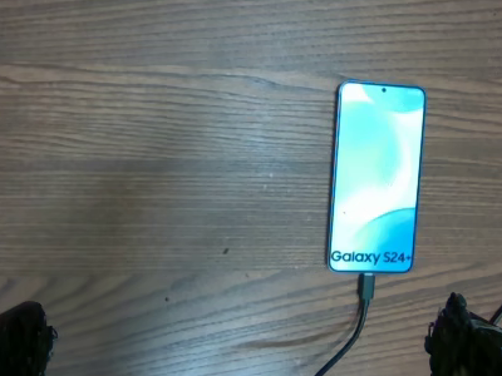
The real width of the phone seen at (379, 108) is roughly 74 mm.
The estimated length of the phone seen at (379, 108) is 156 mm.
